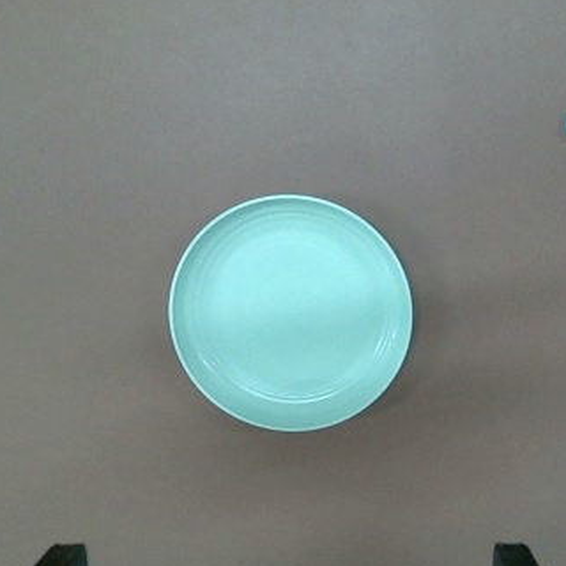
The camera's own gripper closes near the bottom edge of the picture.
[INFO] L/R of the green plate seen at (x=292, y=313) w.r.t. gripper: left
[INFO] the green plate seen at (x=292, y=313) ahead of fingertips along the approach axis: 42 centimeters
